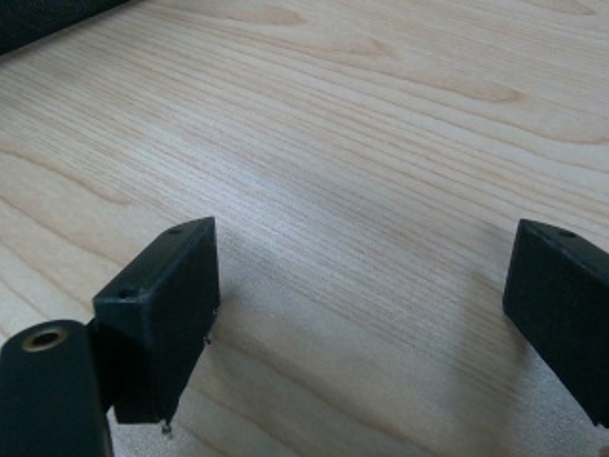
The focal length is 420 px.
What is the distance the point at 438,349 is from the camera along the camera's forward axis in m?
0.096

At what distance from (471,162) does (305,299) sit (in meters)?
0.064

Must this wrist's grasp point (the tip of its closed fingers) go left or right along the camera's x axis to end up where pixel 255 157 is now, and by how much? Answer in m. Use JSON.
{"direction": "left", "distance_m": 0.028}

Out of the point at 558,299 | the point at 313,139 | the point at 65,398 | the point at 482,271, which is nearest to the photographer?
the point at 65,398

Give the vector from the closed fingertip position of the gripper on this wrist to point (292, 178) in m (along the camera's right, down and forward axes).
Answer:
(-0.017, -0.021, 0.009)

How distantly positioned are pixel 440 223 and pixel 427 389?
0.043 meters

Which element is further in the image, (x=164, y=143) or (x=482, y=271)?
(x=164, y=143)

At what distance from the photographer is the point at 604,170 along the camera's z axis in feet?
0.385

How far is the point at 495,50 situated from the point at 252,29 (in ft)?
0.291

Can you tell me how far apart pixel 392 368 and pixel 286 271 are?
0.116 feet

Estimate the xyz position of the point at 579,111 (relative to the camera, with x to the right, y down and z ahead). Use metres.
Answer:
(0.089, -0.038, 0.129)

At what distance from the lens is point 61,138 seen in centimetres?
13.3

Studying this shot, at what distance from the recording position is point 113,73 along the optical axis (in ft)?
0.479

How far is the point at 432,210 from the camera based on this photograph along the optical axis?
4.49 inches

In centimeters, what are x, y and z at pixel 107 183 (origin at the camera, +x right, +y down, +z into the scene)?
(-5.8, -1.3, 12.3)

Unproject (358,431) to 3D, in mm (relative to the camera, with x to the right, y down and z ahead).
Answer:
(12, 44, 89)

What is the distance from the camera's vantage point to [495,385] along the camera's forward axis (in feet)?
0.300

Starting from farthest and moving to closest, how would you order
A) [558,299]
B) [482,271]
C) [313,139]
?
[313,139] → [482,271] → [558,299]

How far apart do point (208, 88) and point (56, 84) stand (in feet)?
0.174

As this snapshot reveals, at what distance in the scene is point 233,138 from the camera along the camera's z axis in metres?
0.130

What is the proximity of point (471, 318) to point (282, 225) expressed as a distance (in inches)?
2.12

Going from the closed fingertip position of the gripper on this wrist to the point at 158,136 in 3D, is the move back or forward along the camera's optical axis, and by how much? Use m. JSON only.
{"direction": "forward", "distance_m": 0.019}

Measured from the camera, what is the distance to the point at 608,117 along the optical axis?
127mm

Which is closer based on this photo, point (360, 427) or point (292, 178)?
point (360, 427)

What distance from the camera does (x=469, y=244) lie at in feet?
0.355

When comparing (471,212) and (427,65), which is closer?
(471,212)

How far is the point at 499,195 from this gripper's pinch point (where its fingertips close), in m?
0.045
